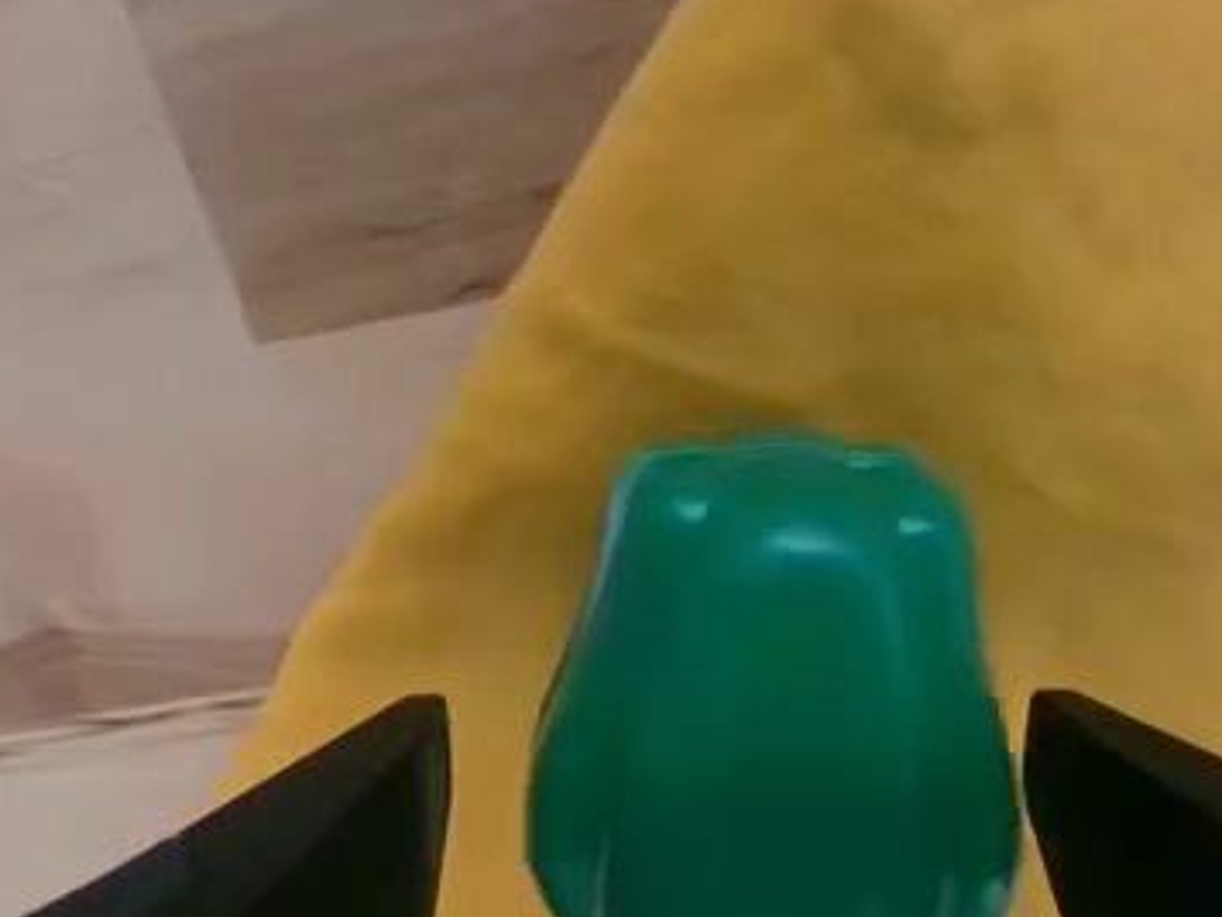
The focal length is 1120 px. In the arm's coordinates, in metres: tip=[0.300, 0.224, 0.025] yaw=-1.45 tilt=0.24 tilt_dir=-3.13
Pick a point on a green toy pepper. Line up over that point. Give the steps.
Green toy pepper: at (774, 819)
Where the gripper would land: (751, 742)
Error right in the picture ≈ 0.001 m
Error up in the picture ≈ 0.005 m (measured parallel to the ground, though from here the point appears below the landing spot)
Picture right, in the arm's axes = (cos(yaw), sin(yaw)) = (cos(-1.45), sin(-1.45)) = (0.121, -0.993)
Picture up, in the arm's axes = (-sin(yaw), cos(yaw)) = (0.993, 0.121)
Move = error right × picture right + error up × picture up = 0.001 × (0.121, -0.993) + 0.005 × (0.993, 0.121) = (0.005, 0.000) m
Target = tip + move = (0.300, 0.224) + (0.005, 0.000) = (0.305, 0.224) m
Length of the move = √(0.005² + 0.000²) = 0.005 m
Lined up to begin with (within 0.02 m)? 0.005 < 0.02, so yes
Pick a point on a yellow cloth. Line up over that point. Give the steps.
Yellow cloth: at (1199, 221)
Where the gripper would land: (751, 742)
Error right in the picture ≈ 0.039 m
Error up in the picture ≈ 0.046 m
Picture right, in the arm's axes = (cos(yaw), sin(yaw)) = (cos(-1.45), sin(-1.45)) = (0.121, -0.993)
Picture up, in the arm's axes = (-sin(yaw), cos(yaw)) = (0.993, 0.121)
Move = error right × picture right + error up × picture up = 0.039 × (0.121, -0.993) + 0.046 × (0.993, 0.121) = (0.050, -0.033) m
Target = tip + move = (0.300, 0.224) + (0.050, -0.033) = (0.350, 0.191) m
Length of the move = √(0.050² + (-0.033)²) = 0.060 m
Lined up to begin with (within 0.02 m)? 0.060 ≥ 0.02, so no
